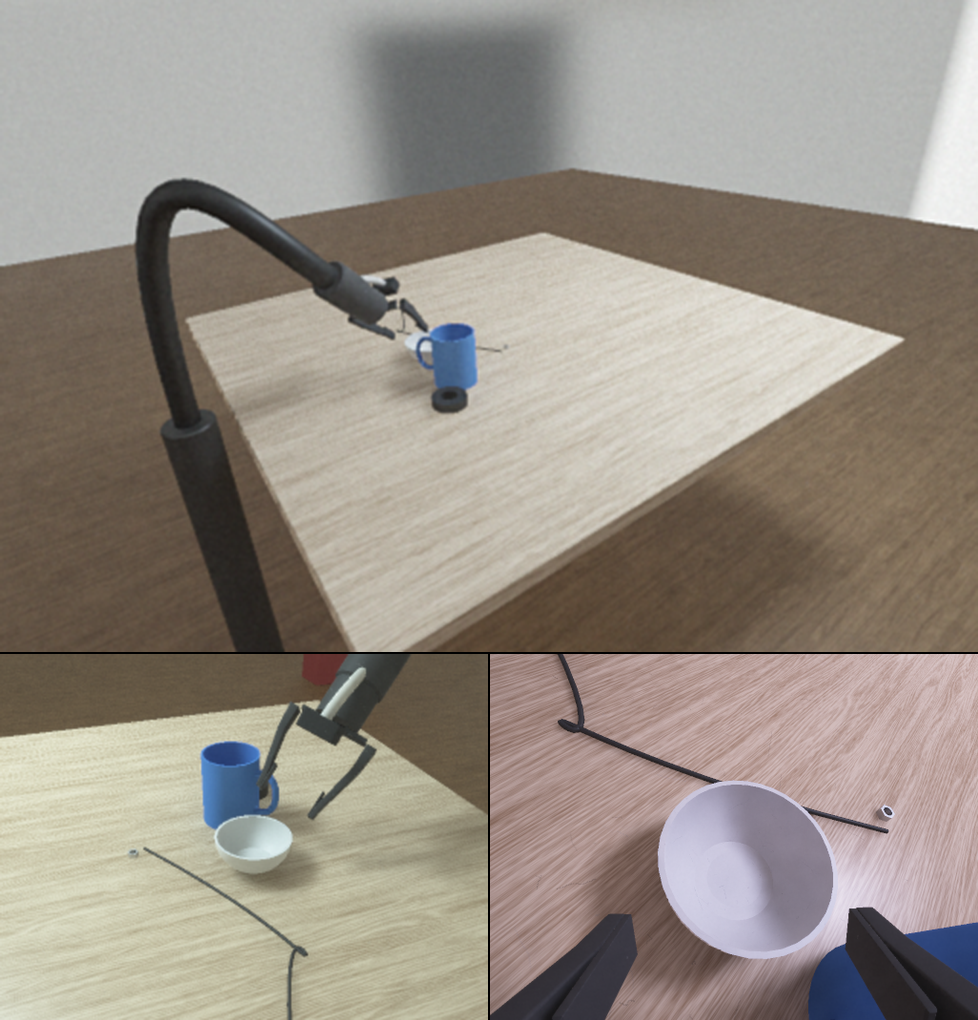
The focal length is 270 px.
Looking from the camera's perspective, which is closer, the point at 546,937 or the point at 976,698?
the point at 546,937

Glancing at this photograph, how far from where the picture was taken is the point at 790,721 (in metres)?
0.279

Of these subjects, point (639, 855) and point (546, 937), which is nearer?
point (546, 937)

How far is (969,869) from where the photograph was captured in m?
0.253

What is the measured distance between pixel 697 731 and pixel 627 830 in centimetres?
11.2

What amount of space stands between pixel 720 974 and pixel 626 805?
12.5 cm

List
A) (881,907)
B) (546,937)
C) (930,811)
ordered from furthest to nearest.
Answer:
(930,811), (881,907), (546,937)

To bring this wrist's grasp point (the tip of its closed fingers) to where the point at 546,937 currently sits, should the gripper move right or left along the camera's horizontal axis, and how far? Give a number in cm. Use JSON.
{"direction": "left", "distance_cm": 9.9}

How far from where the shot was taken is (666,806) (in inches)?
7.63

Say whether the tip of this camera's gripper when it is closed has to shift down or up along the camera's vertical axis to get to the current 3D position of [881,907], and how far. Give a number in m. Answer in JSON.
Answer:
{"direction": "down", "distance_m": 0.023}

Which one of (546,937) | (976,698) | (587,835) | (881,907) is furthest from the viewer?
(976,698)

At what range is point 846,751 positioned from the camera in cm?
28.2

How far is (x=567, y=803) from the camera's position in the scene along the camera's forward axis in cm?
17.5

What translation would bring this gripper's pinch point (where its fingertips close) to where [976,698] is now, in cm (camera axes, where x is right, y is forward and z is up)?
(40.0, 35.5, 26.2)

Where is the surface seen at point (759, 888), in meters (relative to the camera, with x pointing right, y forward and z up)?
(0.018, 0.181, -0.034)

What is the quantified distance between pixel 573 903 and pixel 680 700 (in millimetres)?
194

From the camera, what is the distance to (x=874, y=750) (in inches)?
11.72

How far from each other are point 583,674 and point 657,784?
0.126 metres

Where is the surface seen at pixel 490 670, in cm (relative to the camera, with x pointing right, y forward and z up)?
(-18.5, 20.4, 12.6)

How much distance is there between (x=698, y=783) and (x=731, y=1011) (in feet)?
0.507

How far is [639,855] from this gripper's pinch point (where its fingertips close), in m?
0.105

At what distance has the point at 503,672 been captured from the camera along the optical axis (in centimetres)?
20.7

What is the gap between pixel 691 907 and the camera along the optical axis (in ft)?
0.500

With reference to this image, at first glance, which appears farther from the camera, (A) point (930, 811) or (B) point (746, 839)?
(A) point (930, 811)

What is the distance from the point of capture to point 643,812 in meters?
0.187

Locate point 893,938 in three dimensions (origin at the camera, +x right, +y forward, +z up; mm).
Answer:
(43, 72, -27)

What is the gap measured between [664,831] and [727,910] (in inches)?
2.57
